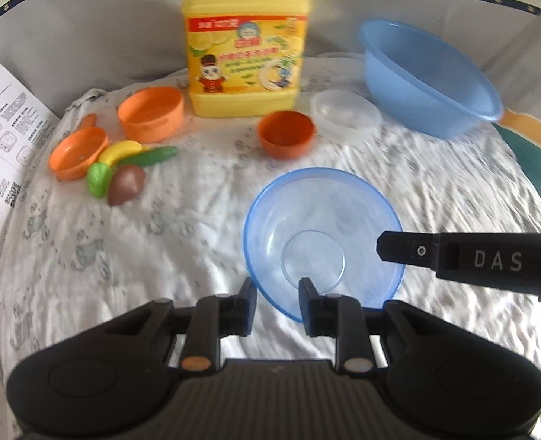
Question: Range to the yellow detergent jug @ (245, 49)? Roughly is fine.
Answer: 11in.

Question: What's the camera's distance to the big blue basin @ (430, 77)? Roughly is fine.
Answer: I'd say 17in.

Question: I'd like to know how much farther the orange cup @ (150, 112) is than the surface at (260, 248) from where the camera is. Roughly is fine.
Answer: I'd say 7in.

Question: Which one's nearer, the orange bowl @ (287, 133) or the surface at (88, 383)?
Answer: The closer one is the surface at (88, 383).

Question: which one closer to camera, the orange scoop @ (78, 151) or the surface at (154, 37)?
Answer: The orange scoop @ (78, 151) is nearer the lens.

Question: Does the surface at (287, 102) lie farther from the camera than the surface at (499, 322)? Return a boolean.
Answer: True

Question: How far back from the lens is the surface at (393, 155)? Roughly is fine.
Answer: About 13in from the camera.

